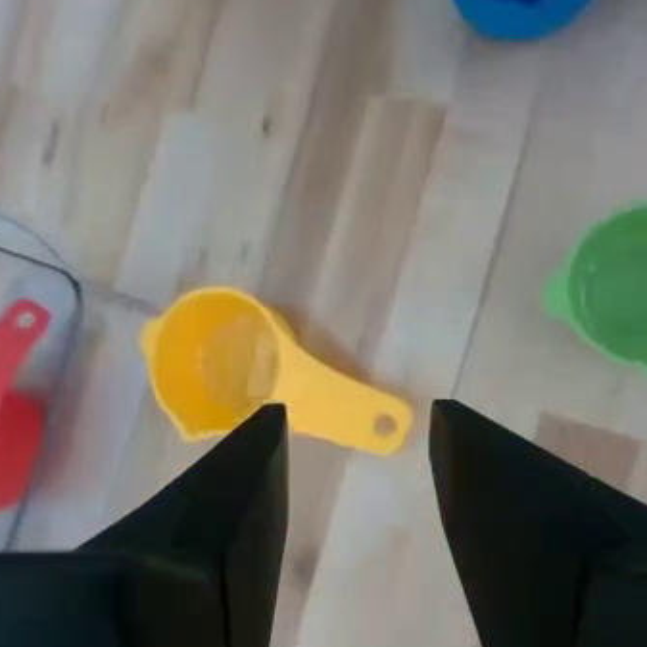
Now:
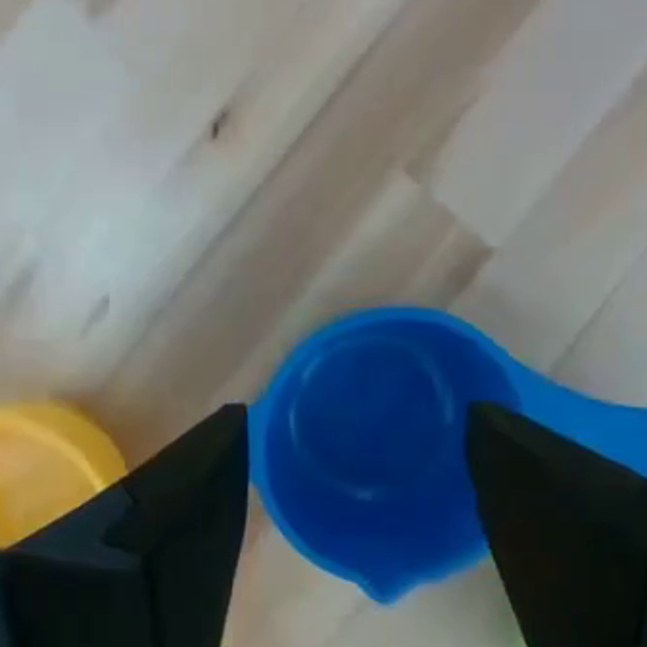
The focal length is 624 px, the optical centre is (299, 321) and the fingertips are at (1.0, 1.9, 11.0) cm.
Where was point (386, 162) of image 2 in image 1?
[359, 94]
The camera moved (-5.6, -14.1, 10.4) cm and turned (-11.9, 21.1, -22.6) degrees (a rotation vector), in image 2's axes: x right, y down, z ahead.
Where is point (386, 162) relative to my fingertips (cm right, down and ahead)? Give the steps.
Match in image 1: (359, 94)
Lens distortion: small
Corrected for the turn = (359, 94) rotated by (11.9, -21.1, 22.6) degrees = (246, -68)
Parallax in y = -68 − 162 = -230 px
Pixels from centre = -68 − 321 = -389 px
Depth = (focal length × move down − pixels from centre × move ahead) / parallax = (624 × (-14.1) − (-389) × 10.4) / (-230) = (-8798.4 − (-4045.6)) / (-230) = -4752.8 / (-230) = 20.7 cm
Right of the camera = (x − centre x) × depth / focal length = (386 − 299) × 20.7 / 624 = 2.9 cm
Down from the camera = (y − centre y) × depth / focal length = (162 − 321) × 20.7 / 624 = -5.3 cm
Offset = (right, down, depth) − fingertips = (2.9, -5.3, 20.7) − (1.0, 1.9, 11.0) = (1.9, -7.2, 9.7) cm
Between the fingers? no
